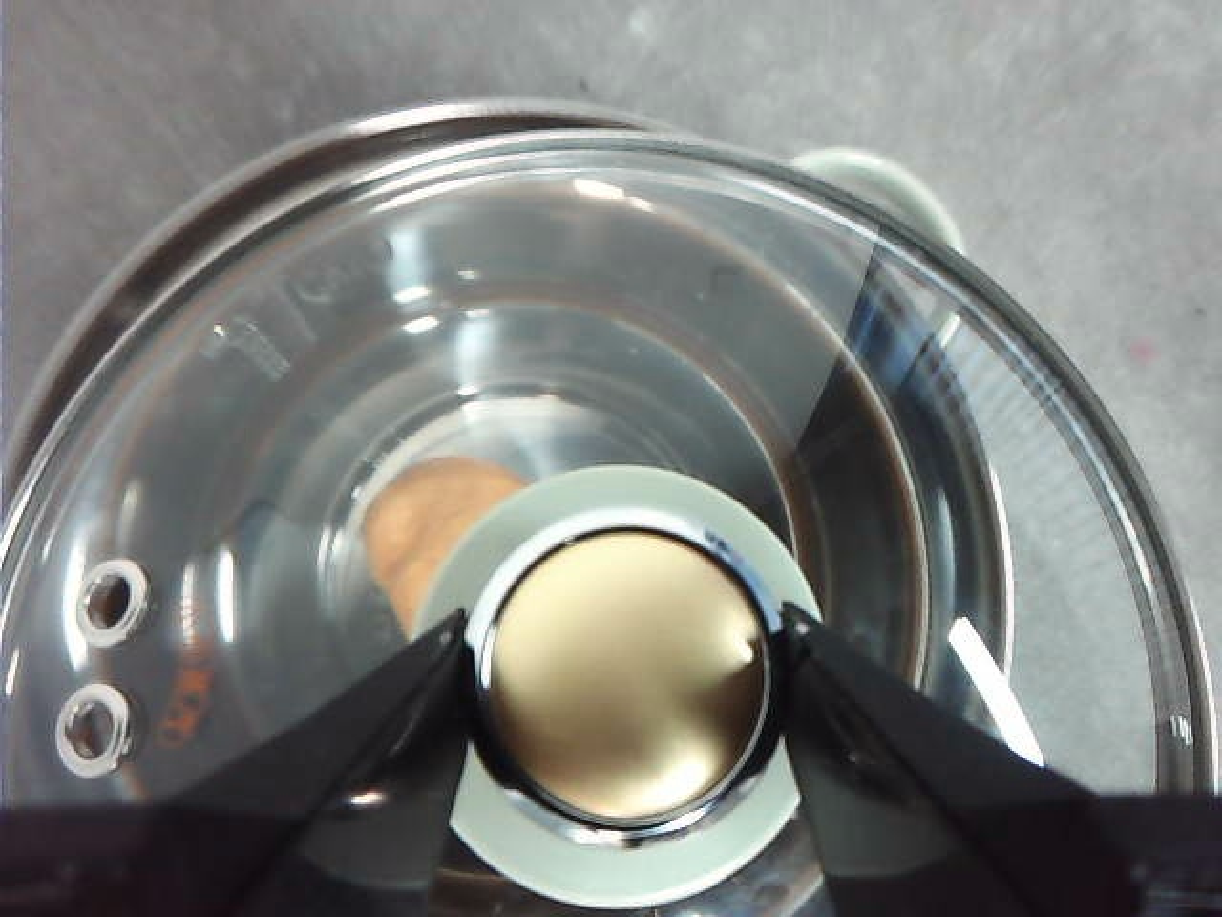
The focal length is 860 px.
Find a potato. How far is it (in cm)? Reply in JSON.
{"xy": [430, 530], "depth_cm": 24.5}
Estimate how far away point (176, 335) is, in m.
0.188
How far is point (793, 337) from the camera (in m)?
0.240
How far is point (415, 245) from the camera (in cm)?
20.8
